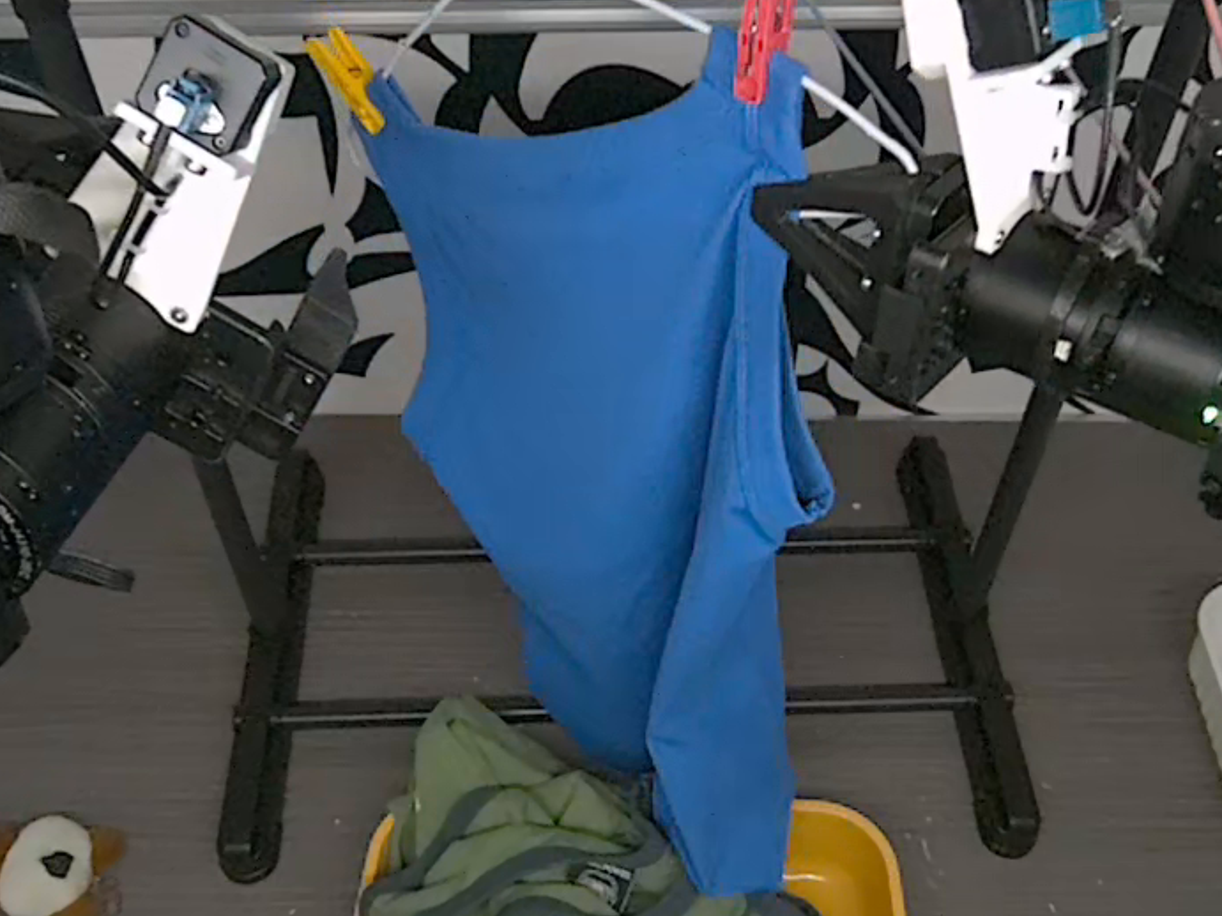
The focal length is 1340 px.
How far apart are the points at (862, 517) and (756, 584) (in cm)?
52.6
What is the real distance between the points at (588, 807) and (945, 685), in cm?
34.9
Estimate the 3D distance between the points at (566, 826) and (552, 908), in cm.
5.9
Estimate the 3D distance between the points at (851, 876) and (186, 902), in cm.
46.5
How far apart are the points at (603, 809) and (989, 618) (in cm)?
37.9
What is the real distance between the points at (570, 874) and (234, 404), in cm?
44.9
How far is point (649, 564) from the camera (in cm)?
72.7
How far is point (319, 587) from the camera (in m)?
1.112
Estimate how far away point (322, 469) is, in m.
1.179
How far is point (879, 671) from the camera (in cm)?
107.1
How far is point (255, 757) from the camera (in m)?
0.973
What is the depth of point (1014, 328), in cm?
47.3
